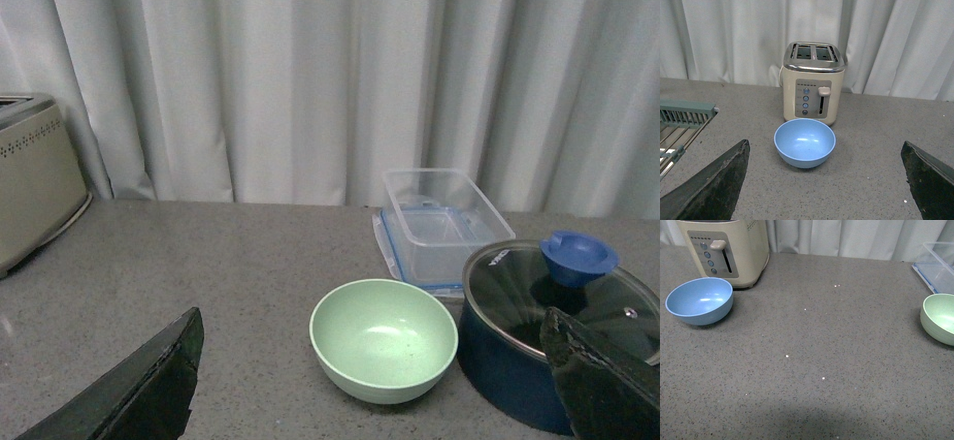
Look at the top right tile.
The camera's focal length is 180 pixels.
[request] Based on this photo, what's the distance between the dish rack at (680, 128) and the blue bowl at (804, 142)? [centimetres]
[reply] Roughly 43.0 centimetres.
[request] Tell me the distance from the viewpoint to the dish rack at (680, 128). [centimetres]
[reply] Roughly 59.6 centimetres.
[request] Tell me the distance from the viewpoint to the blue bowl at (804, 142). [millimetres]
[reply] Roughly 462 millimetres.
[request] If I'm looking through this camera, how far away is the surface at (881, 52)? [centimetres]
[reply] Roughly 60.9 centimetres.
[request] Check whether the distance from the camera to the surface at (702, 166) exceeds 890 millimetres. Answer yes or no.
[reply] No.
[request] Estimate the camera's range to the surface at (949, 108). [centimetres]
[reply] Roughly 67.7 centimetres.
